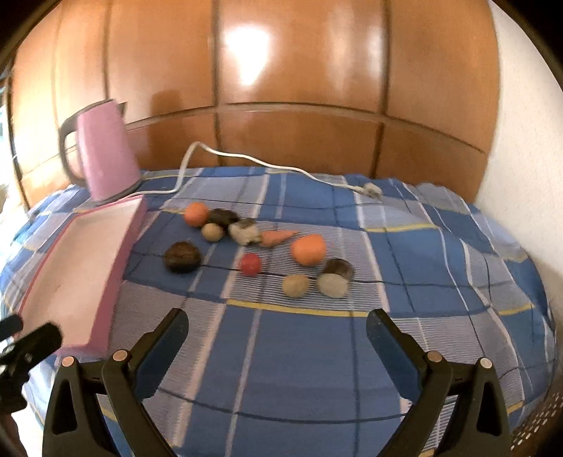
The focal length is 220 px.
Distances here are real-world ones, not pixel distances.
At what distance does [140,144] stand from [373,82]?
0.645m

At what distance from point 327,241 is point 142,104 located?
0.601m

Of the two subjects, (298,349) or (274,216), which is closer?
(298,349)

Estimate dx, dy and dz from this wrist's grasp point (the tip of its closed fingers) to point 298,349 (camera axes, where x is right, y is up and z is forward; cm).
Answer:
(1.8, -5.5, 4.5)

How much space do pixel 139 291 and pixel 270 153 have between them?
42.0 cm

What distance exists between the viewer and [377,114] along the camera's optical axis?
399 millimetres

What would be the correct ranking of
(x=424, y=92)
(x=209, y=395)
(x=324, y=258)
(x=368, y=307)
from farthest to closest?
1. (x=424, y=92)
2. (x=324, y=258)
3. (x=368, y=307)
4. (x=209, y=395)

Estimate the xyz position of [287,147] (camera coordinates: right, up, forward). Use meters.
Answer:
(0.025, 0.234, 0.479)

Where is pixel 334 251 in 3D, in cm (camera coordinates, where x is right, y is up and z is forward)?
(7.7, -0.7, 28.0)

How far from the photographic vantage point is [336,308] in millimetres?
210

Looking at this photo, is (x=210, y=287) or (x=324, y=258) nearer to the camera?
(x=210, y=287)

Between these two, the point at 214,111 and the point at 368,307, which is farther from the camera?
the point at 214,111

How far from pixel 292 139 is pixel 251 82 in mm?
170

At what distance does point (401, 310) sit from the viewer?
20.2cm

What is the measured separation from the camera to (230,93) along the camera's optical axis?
40.5cm

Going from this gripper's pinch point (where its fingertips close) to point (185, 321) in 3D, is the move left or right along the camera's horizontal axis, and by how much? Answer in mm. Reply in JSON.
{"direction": "left", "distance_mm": 49}

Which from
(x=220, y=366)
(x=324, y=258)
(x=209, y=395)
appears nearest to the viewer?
(x=209, y=395)

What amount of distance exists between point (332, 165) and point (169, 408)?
0.543 meters

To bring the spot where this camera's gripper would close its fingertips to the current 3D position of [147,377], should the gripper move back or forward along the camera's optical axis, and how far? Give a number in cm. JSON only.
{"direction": "back", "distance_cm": 7.0}

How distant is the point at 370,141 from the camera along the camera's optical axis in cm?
44.0

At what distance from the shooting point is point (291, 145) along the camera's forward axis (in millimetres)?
473

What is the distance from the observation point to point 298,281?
21.2 cm

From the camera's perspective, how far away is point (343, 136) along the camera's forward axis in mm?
445

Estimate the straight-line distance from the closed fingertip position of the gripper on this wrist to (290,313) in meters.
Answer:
0.083

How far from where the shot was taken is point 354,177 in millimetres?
484

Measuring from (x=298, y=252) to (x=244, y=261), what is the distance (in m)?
0.061

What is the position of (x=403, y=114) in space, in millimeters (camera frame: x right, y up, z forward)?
(300, 312, 377)
